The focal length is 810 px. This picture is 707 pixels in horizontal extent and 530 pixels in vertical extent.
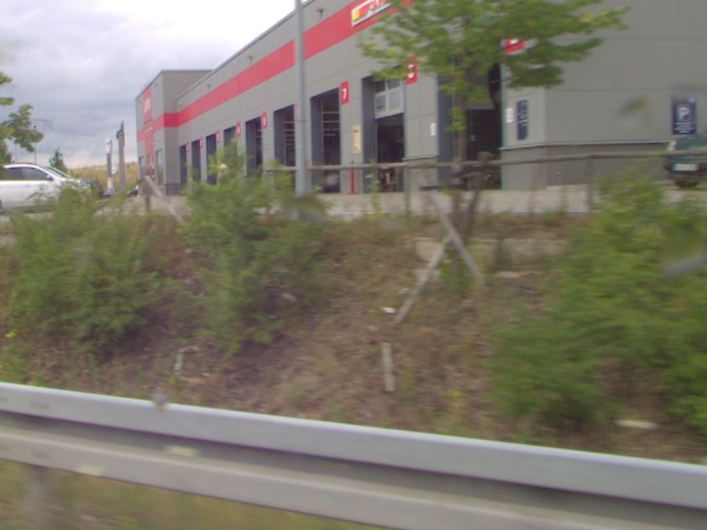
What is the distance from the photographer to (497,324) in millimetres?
8809

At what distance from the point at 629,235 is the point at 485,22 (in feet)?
8.59

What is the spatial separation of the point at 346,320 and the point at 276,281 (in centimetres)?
148

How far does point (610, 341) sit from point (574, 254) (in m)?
1.12

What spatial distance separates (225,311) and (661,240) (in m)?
5.14

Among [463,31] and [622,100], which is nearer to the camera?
[463,31]

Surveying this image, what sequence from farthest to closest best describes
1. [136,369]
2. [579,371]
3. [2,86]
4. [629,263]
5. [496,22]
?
1. [2,86]
2. [136,369]
3. [496,22]
4. [629,263]
5. [579,371]

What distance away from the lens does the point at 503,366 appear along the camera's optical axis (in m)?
7.64

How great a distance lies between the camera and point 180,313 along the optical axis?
11.2 m

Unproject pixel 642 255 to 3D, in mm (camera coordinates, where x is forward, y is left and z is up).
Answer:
(8826, -2825, 107)

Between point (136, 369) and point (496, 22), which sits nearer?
point (496, 22)

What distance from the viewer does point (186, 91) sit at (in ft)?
192

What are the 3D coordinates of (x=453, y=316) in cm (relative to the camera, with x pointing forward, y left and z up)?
(960, -108, -55)

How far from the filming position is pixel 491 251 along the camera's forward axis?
10.8m

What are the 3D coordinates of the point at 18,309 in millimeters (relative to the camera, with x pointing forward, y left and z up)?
(11620, 5053, -672)

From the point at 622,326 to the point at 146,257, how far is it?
705cm

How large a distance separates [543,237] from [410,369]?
297 cm

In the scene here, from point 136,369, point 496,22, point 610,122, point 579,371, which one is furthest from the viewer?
point 610,122

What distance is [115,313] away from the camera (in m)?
10.7

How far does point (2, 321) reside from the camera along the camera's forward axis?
12.5 metres

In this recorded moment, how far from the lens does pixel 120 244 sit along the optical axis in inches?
495

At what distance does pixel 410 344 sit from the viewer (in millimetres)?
9270

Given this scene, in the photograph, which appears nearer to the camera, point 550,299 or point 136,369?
point 550,299
